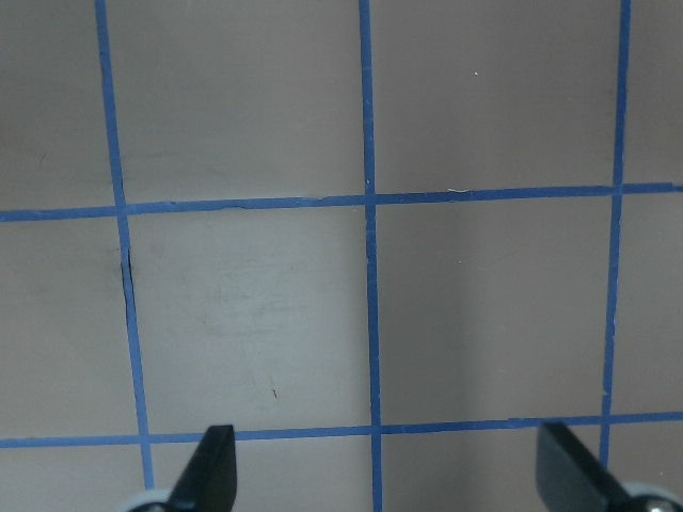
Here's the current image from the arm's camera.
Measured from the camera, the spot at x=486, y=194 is four hundred seventy-eight millimetres away.
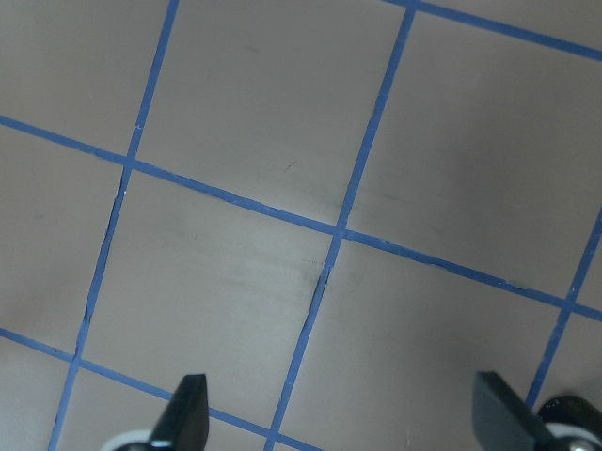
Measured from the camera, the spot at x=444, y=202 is four hundred forty-two millimetres away.
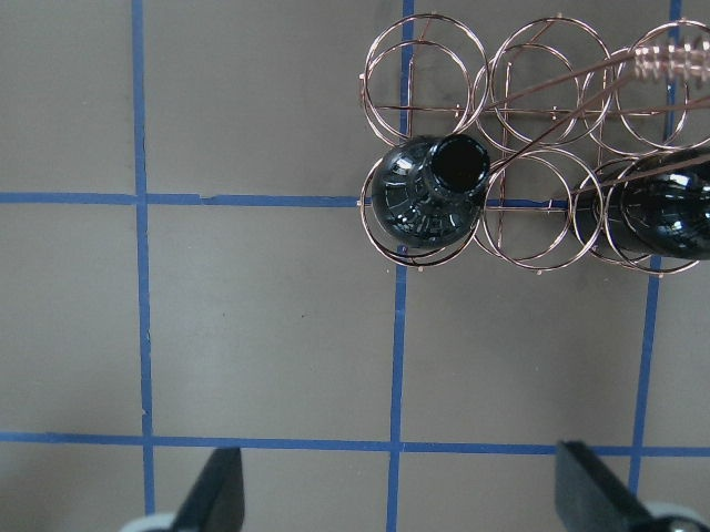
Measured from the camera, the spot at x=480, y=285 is four hundred eighty-five millimetres away.
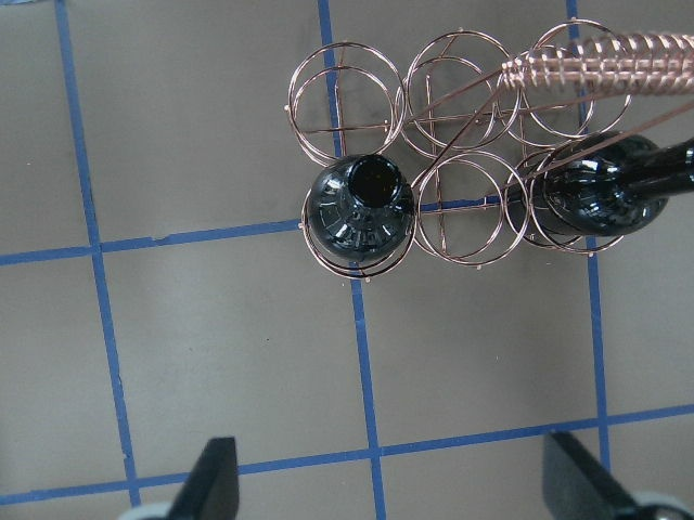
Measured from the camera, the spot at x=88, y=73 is four hundred sixty-six millimetres away.
